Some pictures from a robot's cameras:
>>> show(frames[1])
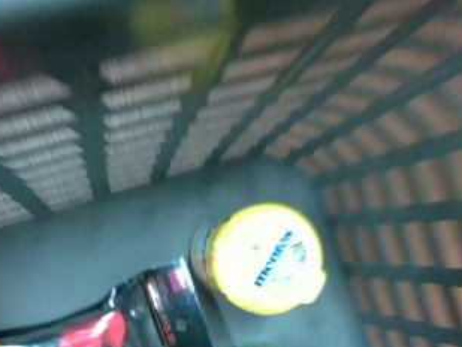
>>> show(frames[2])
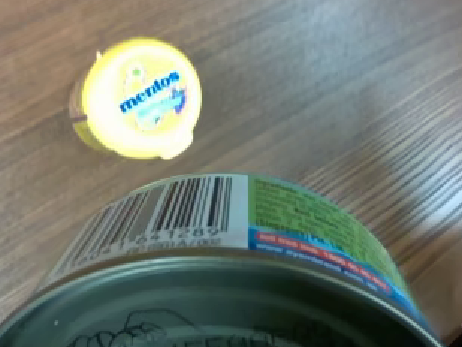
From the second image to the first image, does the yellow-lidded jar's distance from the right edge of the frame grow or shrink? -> shrink
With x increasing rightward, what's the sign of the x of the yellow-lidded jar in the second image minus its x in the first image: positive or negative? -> negative
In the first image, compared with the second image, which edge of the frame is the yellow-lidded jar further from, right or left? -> left
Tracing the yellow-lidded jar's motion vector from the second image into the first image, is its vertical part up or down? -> down
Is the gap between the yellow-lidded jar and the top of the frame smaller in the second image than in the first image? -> yes
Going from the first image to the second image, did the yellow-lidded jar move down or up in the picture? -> up
